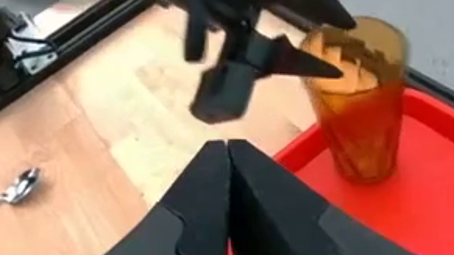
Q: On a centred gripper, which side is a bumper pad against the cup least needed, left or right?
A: Left.
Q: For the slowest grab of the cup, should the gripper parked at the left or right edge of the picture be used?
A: Left.
